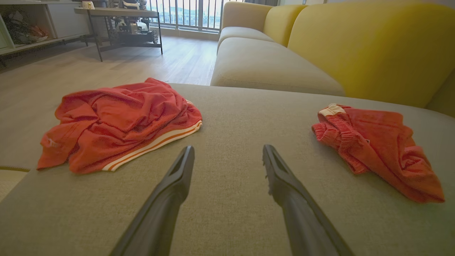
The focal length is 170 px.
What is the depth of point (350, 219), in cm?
19.0
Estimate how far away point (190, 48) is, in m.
2.426
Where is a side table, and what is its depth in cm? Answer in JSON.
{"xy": [120, 14], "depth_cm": 151.4}
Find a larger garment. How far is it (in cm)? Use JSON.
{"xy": [117, 120], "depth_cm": 24.0}
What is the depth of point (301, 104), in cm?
39.6
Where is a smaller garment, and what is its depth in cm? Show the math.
Pixel: (376, 142)
Opposite edges: (374, 172), (400, 114)
Apparent size = √((400 − 374)² + (172 − 114)²) = 64 px
Actual size ≈ 8.2 cm
Distance from the camera = focal length × actual size ÷ apparent size = 170 × 8.2 ÷ 64 = 21.8 cm
